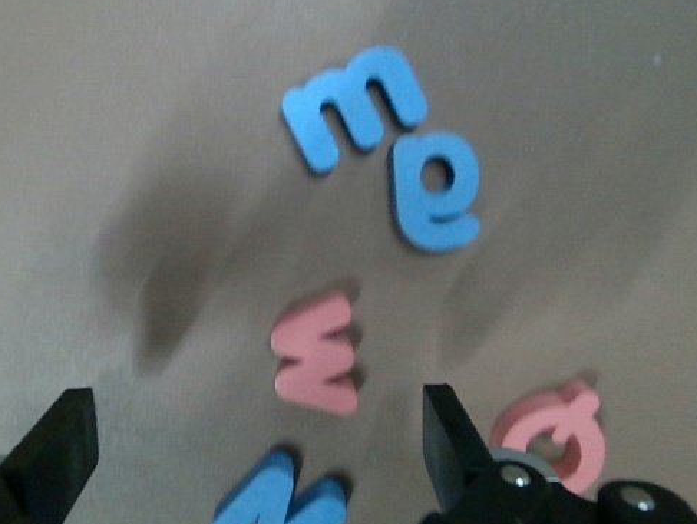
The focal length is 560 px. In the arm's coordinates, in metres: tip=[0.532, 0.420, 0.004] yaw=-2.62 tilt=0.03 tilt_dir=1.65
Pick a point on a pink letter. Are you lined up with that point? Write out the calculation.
Pink letter: at (319, 351)
Where the gripper would land: (262, 376)
Offset right in the image ≈ 0.018 m
Offset up in the image ≈ 0.011 m
Image right, in the arm's axes = (cos(yaw), sin(yaw)) = (cos(-2.62), sin(-2.62)) = (-0.867, -0.498)
Image up, in the arm's axes = (-sin(yaw), cos(yaw)) = (0.498, -0.867)
Move = offset right × image right + offset up × image up = 0.018 × (-0.867, -0.498) + 0.011 × (0.498, -0.867) = (-0.010, -0.019) m
New position = tip + move = (0.532, 0.420) + (-0.010, -0.019) = (0.522, 0.401) m
Length of the move = √((-0.010)² + (-0.019)²) = 0.021 m
Lined up (within 0.02 m)? 0.021 ≥ 0.02, so no
